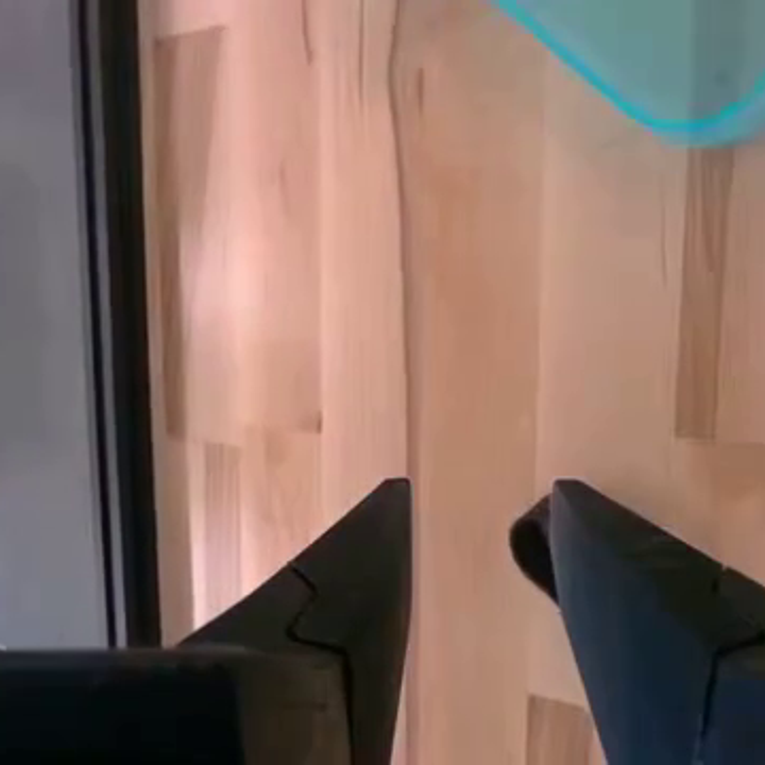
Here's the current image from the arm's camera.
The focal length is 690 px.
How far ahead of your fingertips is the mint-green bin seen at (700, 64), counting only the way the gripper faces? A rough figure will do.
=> Around 5 inches.
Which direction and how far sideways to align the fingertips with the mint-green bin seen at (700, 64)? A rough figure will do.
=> 3 inches right.
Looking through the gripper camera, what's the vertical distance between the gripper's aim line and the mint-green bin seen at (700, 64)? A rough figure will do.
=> 3 inches up.
